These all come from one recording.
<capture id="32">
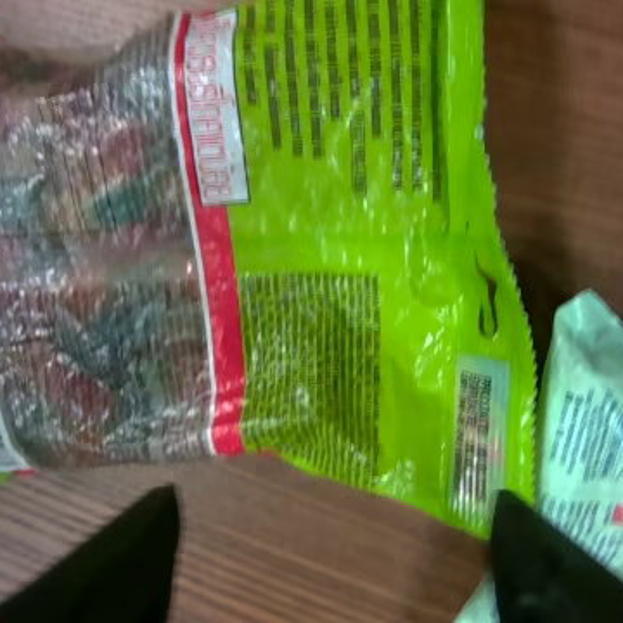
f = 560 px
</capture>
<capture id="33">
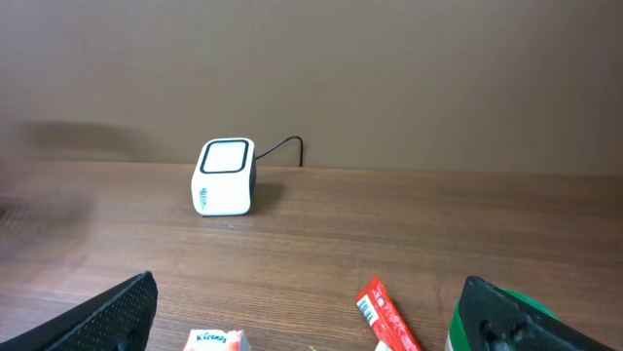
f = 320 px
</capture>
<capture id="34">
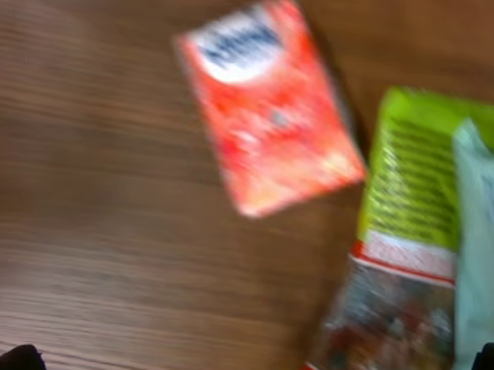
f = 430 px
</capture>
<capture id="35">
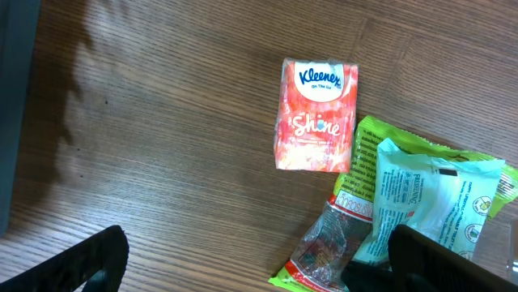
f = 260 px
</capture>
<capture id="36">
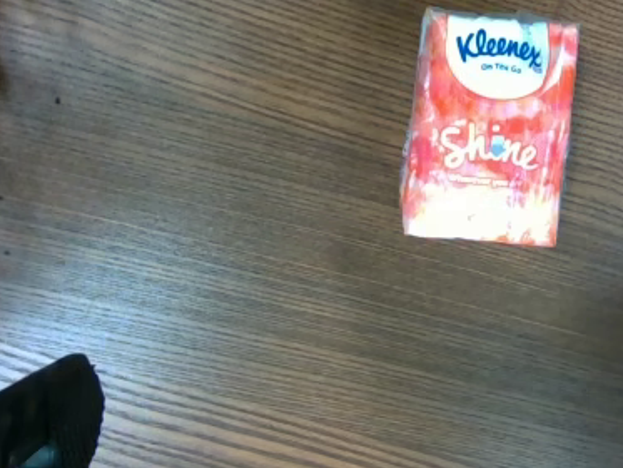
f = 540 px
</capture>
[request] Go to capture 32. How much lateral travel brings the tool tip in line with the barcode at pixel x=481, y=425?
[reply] 3.7 cm to the right
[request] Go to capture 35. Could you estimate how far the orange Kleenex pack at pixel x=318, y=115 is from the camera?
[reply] Roughly 17.6 cm
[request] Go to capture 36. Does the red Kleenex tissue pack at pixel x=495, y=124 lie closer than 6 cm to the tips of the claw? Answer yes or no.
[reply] No
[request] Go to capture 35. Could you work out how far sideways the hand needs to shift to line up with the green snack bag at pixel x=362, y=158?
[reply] 8.1 cm to the right
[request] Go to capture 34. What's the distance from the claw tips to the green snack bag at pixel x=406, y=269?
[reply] Roughly 11.2 cm
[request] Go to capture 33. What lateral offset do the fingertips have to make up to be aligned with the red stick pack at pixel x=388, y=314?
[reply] 7.2 cm to the right
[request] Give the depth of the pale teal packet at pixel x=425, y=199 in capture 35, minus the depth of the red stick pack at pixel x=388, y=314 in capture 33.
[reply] -10.0 cm
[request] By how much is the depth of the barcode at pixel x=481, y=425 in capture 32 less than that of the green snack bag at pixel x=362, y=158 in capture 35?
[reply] 6.6 cm
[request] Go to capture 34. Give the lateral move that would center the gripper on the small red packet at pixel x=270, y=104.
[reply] 0.4 cm to the right
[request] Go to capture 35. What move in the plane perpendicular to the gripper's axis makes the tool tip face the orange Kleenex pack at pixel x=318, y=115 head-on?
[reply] 4.0 cm to the right, 1.3 cm up
